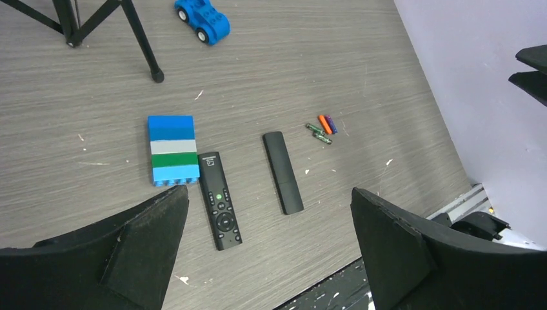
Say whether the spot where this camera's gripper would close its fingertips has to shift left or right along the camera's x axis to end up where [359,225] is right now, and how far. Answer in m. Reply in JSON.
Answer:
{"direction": "right", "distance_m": 0.044}

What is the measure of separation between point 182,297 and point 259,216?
0.165 metres

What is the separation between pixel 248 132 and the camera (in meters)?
0.503

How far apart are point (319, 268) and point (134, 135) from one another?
0.381m

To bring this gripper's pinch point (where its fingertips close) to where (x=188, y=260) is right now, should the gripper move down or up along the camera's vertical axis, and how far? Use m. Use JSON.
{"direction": "down", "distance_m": 0.134}

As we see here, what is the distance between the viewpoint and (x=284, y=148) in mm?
517

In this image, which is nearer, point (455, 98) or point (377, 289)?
point (377, 289)

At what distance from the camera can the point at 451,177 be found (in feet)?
2.429

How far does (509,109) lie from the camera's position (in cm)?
68.7

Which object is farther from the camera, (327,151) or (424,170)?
(424,170)

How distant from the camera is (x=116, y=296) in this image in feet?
0.266

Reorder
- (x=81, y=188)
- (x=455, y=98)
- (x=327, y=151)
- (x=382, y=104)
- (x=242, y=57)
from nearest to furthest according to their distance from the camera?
1. (x=81, y=188)
2. (x=242, y=57)
3. (x=327, y=151)
4. (x=382, y=104)
5. (x=455, y=98)

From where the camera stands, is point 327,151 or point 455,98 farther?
point 455,98

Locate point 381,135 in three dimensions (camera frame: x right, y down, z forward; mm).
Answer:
(256, -47, 659)

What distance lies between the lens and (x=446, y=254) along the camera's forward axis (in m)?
0.066

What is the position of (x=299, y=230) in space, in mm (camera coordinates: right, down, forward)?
(47, 134, 498)

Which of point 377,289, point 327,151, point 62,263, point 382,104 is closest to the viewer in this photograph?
point 62,263

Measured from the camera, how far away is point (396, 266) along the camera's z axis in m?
0.094

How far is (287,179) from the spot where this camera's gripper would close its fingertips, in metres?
0.355

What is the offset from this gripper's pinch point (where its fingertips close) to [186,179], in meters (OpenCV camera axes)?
(-0.126, 0.017, 0.263)

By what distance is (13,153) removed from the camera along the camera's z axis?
1.138 ft

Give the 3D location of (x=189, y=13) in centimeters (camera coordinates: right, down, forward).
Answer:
(-14.5, -24.8, 48.1)

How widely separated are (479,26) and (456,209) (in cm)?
46.7

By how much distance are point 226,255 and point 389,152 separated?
1.455 ft

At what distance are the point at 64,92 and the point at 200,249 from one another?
0.297 meters

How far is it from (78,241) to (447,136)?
900 mm

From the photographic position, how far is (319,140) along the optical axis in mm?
571
